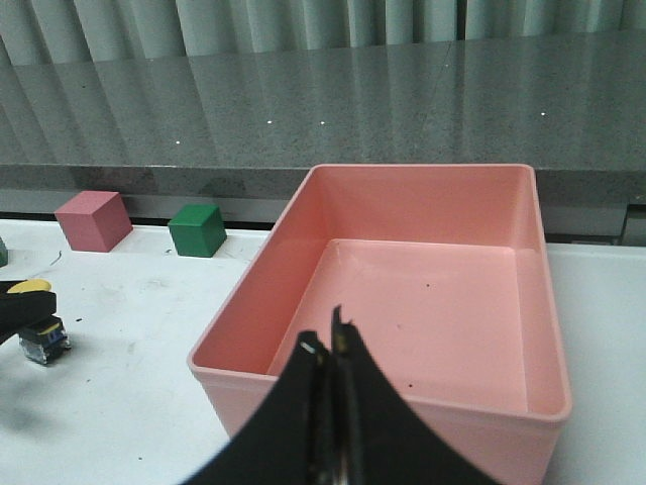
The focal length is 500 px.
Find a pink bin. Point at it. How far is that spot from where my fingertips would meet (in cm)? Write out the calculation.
Where the fingertips would meet: pixel (332, 367), depth ≈ 11.7 cm
Pink bin: pixel (429, 255), depth ≈ 57.1 cm
Forward = object depth − fingertip depth = 57.1 − 11.7 = 45.4 cm
Right of the fingertips ≈ 12.3 cm
Down from the fingertips ≈ -0.4 cm
Total distance = √(forward² + right² + down²) = √(45.4² + 12.3² + (-0.4)²) = 47.0 cm
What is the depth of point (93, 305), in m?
0.58
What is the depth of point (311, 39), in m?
1.15
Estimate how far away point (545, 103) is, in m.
0.68
